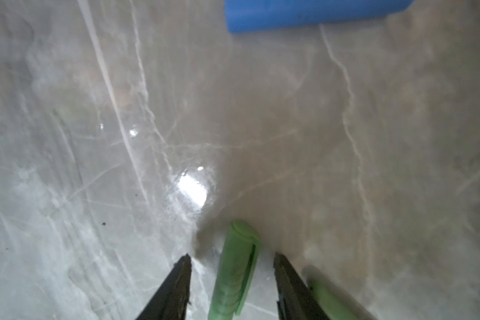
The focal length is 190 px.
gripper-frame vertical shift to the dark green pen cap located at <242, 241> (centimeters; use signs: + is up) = +1.6
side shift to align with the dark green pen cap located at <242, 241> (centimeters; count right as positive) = +0.6
